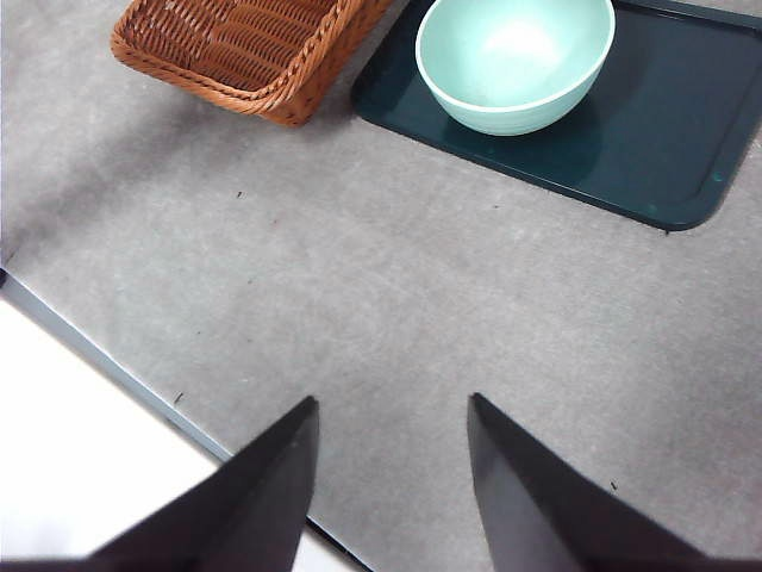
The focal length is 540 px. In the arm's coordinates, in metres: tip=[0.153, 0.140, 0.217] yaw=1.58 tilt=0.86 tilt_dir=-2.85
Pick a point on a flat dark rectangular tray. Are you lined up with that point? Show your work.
Flat dark rectangular tray: at (667, 132)
Going straight down, the gripper lands at: (499, 489)
Offset right in the image ≈ 0.123 m
Offset up in the image ≈ 0.210 m
Image right, in the arm's axes = (cos(yaw), sin(yaw)) = (cos(1.58), sin(1.58)) = (-0.009, 1.000)
Image up, in the arm's axes = (-sin(yaw), cos(yaw)) = (-1.000, -0.009)
Move = offset right * image right + offset up * image up = 0.123 * (-0.009, 1.000) + 0.210 * (-1.000, -0.009) = (-0.211, 0.121) m
New position = tip + move = (0.153, 0.140) + (-0.211, 0.121) = (-0.058, 0.261) m
Length of the move = sqrt((-0.211)^2 + 0.121^2) = 0.243 m
Lined up (within 0.02 m)? 0.243 >= 0.02, so no
